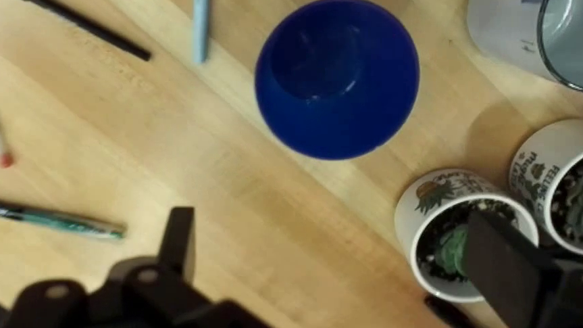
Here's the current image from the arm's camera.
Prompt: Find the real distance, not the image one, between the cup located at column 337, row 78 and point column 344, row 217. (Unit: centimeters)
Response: 10.9

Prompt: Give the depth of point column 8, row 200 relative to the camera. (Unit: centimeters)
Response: 36.1

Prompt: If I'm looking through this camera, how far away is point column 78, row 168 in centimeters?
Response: 35.5

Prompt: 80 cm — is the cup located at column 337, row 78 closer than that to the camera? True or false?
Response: True.

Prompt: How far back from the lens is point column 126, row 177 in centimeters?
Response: 36.0

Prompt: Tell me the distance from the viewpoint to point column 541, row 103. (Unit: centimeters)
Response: 36.0

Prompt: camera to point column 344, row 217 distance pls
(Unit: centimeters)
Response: 38.2

